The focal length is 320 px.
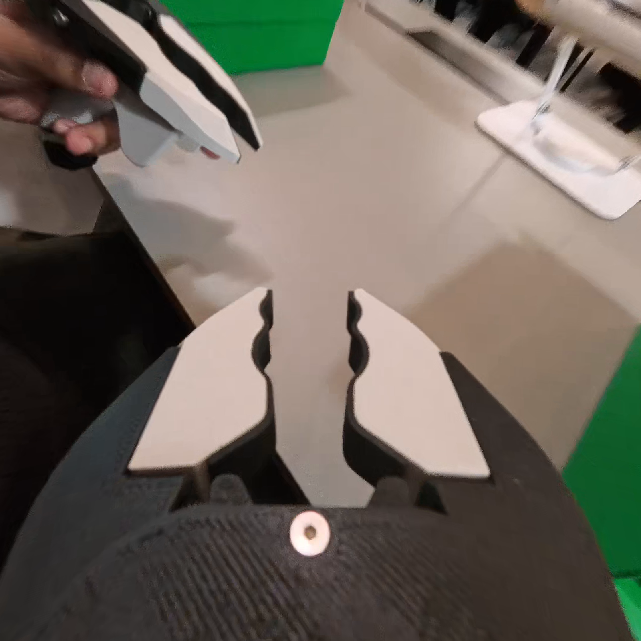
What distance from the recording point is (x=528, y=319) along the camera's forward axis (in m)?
0.285

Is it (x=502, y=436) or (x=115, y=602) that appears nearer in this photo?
(x=115, y=602)

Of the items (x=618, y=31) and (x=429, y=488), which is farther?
(x=618, y=31)

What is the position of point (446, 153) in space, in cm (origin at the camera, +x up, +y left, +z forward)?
(20.7, -15.5, 39.7)

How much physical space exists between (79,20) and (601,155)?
2.043ft

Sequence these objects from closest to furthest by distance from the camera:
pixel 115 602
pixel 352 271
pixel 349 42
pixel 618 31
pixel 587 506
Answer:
pixel 115 602 < pixel 587 506 < pixel 352 271 < pixel 618 31 < pixel 349 42

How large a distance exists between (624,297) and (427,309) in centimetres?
22.7

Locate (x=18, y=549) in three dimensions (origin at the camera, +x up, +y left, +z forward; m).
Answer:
(-0.036, 0.048, 0.051)

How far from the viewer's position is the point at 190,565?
4.7 cm

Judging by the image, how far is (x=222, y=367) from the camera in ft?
0.286

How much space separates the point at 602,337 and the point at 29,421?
43.3 cm

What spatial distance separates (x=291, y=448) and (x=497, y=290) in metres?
0.229

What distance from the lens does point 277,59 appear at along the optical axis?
396mm

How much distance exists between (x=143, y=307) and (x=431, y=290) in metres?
0.251

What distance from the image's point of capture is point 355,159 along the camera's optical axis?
34.7 centimetres

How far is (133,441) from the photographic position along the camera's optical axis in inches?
2.66

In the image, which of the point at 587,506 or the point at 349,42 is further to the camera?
the point at 349,42

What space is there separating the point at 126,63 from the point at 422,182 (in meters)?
0.292

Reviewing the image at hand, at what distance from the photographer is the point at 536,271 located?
0.321 metres

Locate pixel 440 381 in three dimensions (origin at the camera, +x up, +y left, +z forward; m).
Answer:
(-0.016, -0.031, 0.086)

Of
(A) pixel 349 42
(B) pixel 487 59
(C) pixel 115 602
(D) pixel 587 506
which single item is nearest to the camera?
(C) pixel 115 602

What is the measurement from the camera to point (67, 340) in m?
0.251

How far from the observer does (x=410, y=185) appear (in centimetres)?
34.6
